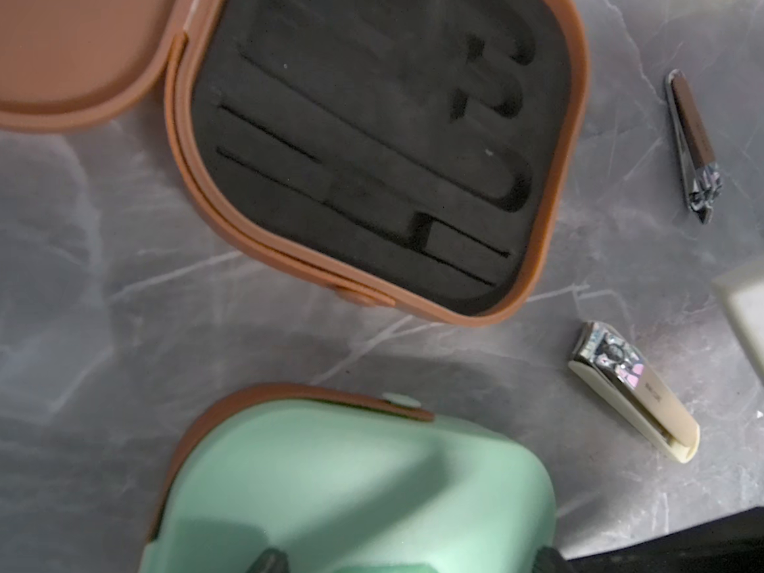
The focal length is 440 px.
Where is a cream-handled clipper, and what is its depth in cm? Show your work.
Location: (606, 361)
Edges: (619, 412), (655, 373)
Apparent size = sqrt((655 - 619)^2 + (412 - 373)^2) = 53 px
Real size: about 1.8 cm
Distance from the camera = focal length * real size / apparent size = 440 * 1.8 / 53 = 14.9 cm
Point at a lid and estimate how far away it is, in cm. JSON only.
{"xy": [14, 24], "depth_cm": 7.4}
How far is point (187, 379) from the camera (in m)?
0.10
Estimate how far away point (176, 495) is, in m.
0.08
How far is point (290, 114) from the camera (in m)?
0.10
